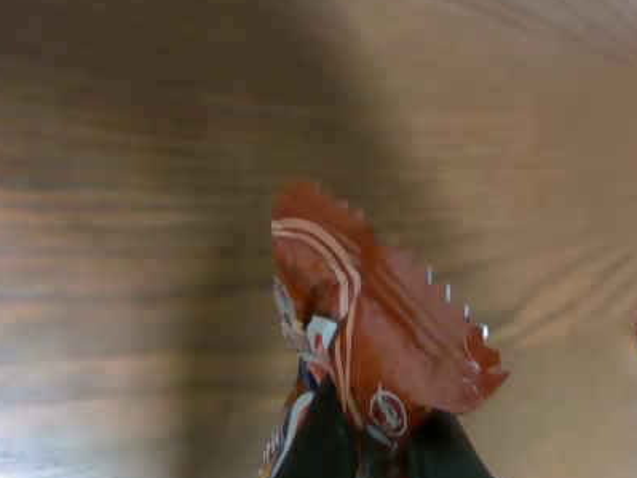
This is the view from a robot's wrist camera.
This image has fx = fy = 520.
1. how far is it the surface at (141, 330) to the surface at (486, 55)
Roughly 225 millimeters.
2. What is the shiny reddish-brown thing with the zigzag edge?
It looks like a crumpled snack wrapper.
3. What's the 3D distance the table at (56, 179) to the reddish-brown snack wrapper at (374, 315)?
Roughly 131 millimeters.
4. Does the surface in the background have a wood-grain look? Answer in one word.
Yes
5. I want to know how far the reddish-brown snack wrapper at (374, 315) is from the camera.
Roughly 83 millimeters.
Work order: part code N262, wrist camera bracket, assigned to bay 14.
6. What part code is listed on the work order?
The part code listed is N262.
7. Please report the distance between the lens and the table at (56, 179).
Roughly 172 millimeters.
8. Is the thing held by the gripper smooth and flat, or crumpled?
It is crumpled.
